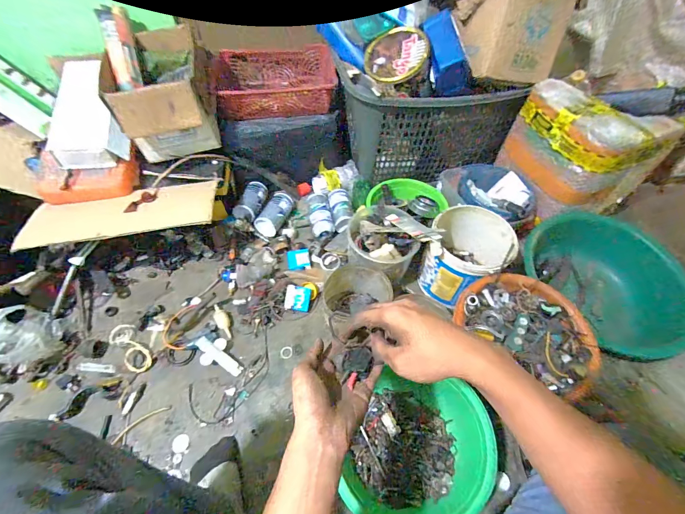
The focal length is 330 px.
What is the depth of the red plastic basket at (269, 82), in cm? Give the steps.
Endpoints: (216, 86), (337, 79)
True size ≈ 34.9 cm
Size in the image = √((337 - 216)² + (86 - 79)²) = 121 px
Depth = focal length × true size / size in the image = 330 × 34.9 / 121 = 95.2 cm
